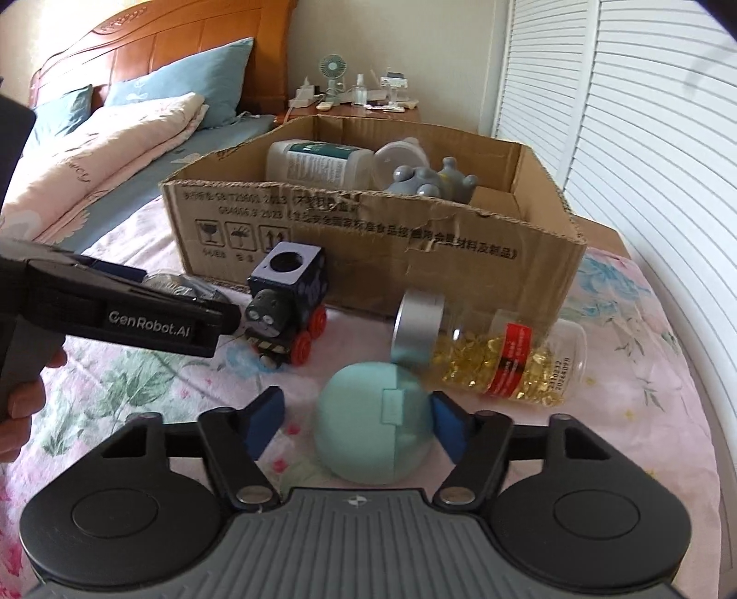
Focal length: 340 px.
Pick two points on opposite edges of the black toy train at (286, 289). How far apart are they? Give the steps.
Real size ≈ 6.3 cm
Edges: (284, 362), (288, 242)
Size in the image = √((288 − 284)² + (362 − 242)²) = 120 px
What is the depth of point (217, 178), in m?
0.237
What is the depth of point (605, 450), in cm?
6.2
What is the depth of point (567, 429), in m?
0.075
